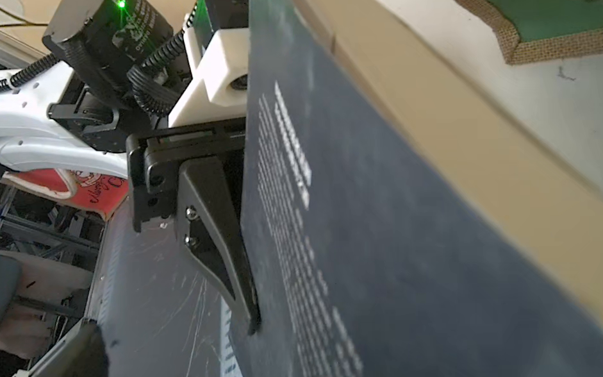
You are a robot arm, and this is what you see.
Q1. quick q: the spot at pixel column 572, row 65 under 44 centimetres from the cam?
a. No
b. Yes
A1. b

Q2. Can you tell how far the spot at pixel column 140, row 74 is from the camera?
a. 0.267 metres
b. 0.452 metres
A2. a

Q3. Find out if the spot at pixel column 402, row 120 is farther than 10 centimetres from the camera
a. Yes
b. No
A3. b

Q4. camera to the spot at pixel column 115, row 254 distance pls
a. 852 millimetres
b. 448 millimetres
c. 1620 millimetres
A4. a

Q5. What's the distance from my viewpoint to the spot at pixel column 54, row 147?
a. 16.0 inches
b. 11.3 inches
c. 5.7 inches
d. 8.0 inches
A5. a

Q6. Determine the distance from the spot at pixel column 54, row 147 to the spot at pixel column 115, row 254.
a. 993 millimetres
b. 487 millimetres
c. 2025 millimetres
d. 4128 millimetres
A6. b

